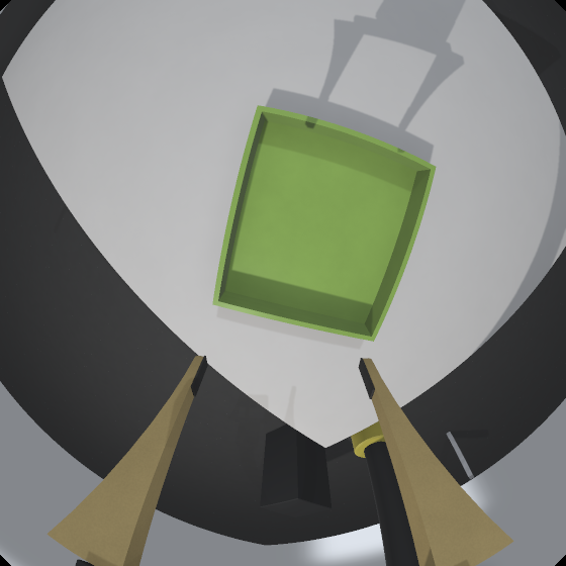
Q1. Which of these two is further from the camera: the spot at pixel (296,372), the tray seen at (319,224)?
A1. the spot at pixel (296,372)

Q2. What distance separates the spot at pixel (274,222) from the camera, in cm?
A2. 27.4cm

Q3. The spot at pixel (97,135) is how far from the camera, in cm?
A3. 23.2cm

